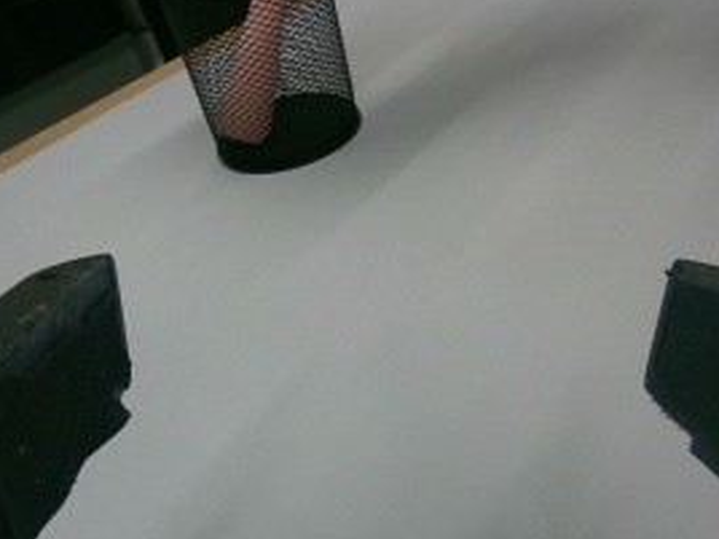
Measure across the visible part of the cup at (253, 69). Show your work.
Actual size ≈ 7.8 cm
Edges: (194, 83), (343, 50)
Size in pixels = √((343 - 194)² + (83 - 50)²) = 153 px
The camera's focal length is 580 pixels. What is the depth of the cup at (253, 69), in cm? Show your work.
Depth = focal length · actual size / size in pixels = 580 · 7.8 / 153 = 29.6 cm
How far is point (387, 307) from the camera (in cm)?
21.4
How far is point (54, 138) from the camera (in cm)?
43.4
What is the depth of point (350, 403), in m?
0.184
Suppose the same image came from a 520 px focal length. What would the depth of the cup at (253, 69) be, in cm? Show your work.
Depth = focal length · actual size / size in pixels = 520 · 7.8 / 153 = 26.5 cm
